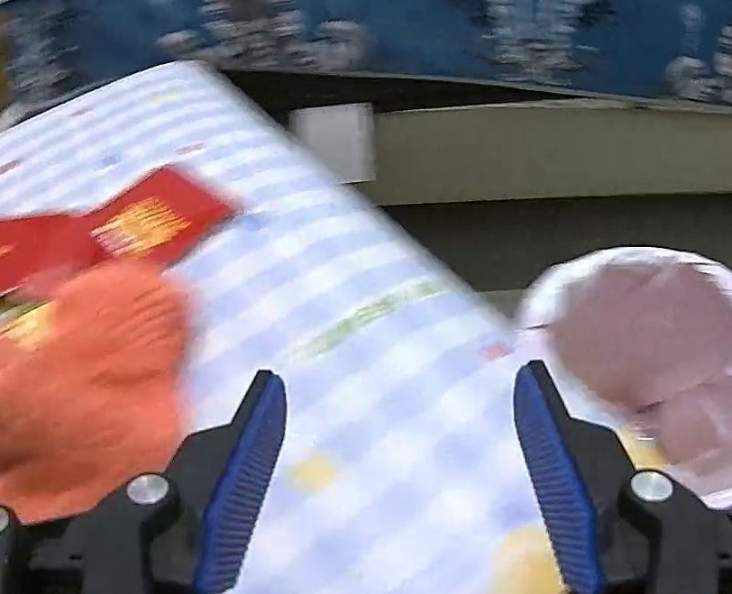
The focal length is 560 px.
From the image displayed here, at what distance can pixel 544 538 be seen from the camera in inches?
6.83

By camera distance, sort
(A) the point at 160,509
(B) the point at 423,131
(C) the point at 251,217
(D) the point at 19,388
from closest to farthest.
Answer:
(A) the point at 160,509 < (D) the point at 19,388 < (C) the point at 251,217 < (B) the point at 423,131

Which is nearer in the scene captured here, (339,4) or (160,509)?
(160,509)

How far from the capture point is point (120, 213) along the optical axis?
29.7 centimetres

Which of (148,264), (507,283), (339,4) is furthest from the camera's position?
(507,283)

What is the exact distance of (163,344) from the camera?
217mm

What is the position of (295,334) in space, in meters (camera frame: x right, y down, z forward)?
(-0.031, 0.017, 0.241)

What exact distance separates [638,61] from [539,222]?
389mm

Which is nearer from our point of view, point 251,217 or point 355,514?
point 355,514

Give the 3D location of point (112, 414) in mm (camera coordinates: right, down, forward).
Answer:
(-90, 43, 180)

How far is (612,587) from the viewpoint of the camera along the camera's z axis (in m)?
0.06

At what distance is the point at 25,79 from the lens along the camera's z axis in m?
0.54

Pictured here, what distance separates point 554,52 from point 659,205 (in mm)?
531

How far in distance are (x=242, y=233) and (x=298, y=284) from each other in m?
0.05

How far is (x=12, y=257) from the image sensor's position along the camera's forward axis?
26.7cm

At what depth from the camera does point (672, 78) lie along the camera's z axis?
565 mm

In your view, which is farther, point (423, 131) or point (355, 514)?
point (423, 131)

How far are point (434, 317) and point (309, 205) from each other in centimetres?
10.2

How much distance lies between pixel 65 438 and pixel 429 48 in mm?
519

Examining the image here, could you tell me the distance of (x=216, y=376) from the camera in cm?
22.7

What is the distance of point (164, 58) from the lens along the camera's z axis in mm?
545

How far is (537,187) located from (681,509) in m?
0.72

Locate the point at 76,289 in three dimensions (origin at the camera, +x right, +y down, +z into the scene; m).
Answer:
(-0.127, -0.001, 0.219)
